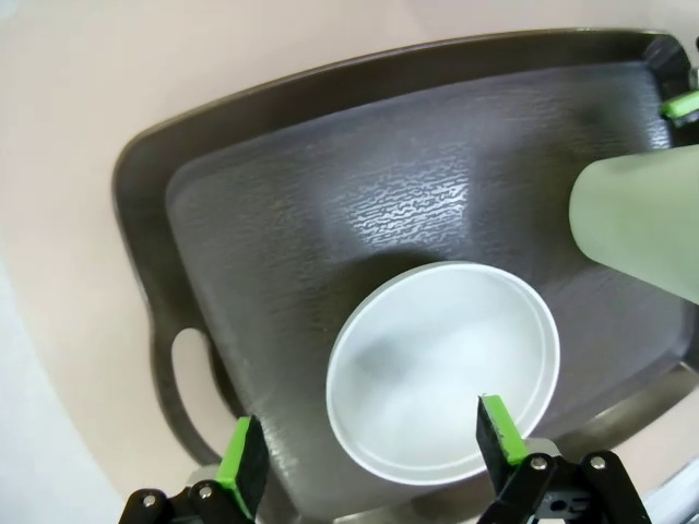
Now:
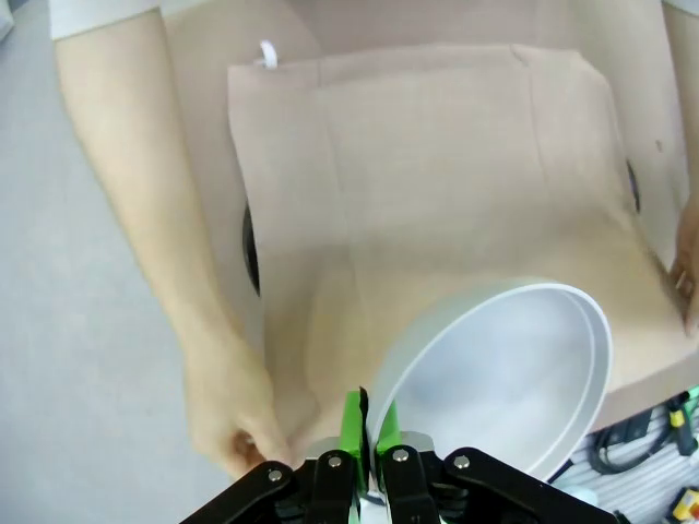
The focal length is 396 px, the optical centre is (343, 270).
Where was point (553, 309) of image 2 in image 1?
moved
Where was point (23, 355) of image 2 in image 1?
out of view
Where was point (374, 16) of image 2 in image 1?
out of view
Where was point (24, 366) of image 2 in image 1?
out of view
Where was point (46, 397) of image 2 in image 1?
out of view
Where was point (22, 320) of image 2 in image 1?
out of view
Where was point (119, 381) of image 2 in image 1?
out of view
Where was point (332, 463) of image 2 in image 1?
on the gripper
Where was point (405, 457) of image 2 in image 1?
on the gripper
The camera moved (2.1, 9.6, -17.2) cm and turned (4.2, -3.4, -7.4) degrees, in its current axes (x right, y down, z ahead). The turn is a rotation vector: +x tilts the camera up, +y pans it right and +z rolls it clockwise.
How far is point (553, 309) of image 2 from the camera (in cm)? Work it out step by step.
In image 1: it moved, so can't triangulate
Estimated depth ≈ 14.4 cm
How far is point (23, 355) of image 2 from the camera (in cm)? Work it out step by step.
In image 1: out of view, so can't triangulate
Estimated depth ≈ 37.2 cm
